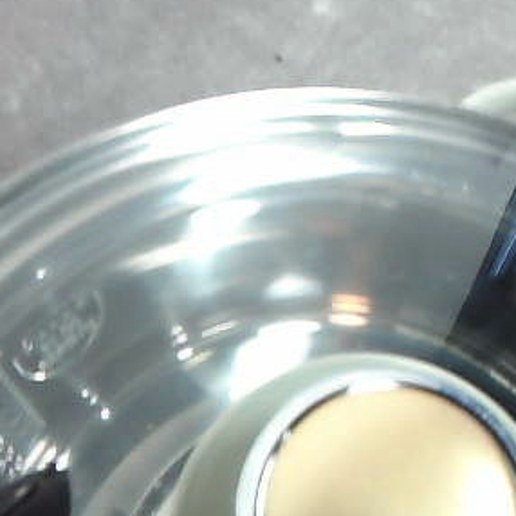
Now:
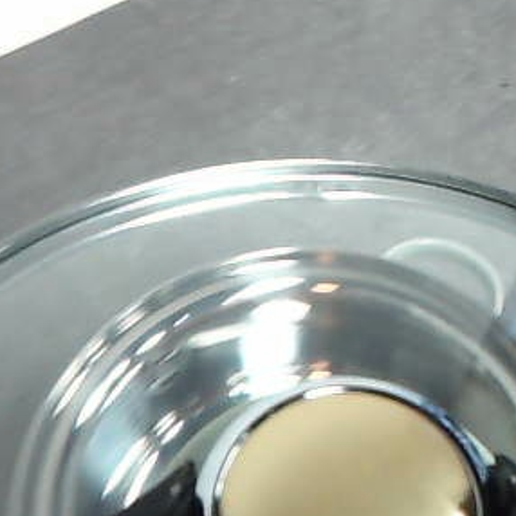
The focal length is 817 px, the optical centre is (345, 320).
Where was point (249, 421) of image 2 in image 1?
moved
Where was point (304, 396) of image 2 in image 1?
moved
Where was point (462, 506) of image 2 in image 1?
moved
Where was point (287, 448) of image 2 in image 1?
moved
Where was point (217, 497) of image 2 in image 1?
moved
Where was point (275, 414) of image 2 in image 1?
moved
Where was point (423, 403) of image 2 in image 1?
moved
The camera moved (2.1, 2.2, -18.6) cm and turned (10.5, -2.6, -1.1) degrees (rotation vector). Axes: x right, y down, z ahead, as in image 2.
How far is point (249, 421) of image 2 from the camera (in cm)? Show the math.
In image 1: it moved, so can't triangulate
Estimated depth ≈ 11.6 cm
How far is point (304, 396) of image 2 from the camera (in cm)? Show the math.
In image 1: it moved, so can't triangulate
Estimated depth ≈ 11.9 cm
